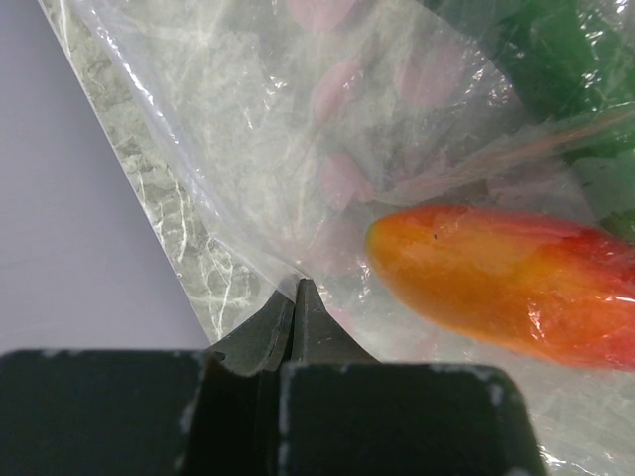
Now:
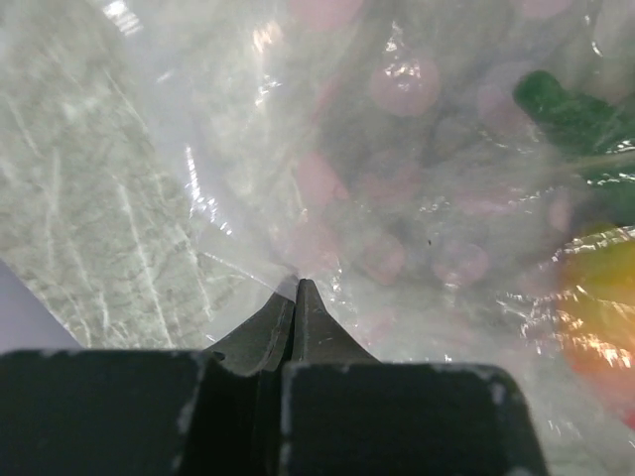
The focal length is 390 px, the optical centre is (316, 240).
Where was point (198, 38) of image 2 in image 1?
out of view
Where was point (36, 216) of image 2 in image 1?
[170, 58]
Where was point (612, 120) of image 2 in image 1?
out of view
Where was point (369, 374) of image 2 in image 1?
on the gripper
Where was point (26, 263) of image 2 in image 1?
[132, 129]
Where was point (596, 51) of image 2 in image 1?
out of view
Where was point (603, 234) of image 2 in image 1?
out of view
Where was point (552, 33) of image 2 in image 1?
out of view
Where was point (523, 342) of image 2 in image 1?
out of view
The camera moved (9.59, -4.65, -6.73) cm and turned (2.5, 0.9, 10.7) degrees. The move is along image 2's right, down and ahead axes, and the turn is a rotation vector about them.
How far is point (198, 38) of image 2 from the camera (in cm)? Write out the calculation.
Same point in image 1: out of view, so can't triangulate
Depth ≈ 17.1 cm
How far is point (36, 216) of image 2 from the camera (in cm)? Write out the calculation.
Same point in image 1: (170, 58)
Lens distortion: small
Without the rotation = (170, 58) rotated by (-2.5, -0.9, -10.7) degrees = (136, 107)
Disparity in y = 107 − 216 = -109 px
Pixels from centre = 107 − 240 = -133 px
Depth = (focal length × move down − pixels from centre × move ahead) ÷ disparity = (390 × (-4.65) − (-133) × (-6.73)) ÷ (-109) = (-1813.5 − 895.09) ÷ (-109) = -2708.59 ÷ (-109) = 24.8 cm
